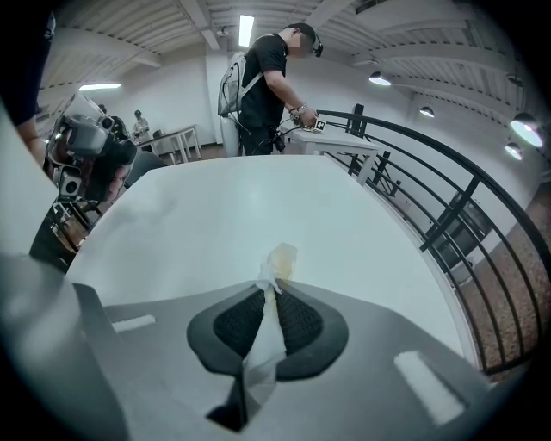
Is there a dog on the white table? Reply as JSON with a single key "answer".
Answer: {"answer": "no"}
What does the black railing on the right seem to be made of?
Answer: Painted metal
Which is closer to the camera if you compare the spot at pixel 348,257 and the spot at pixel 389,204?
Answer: the spot at pixel 348,257
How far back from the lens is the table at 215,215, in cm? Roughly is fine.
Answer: 17 centimeters
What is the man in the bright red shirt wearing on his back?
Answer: A backpack, but his shirt is black
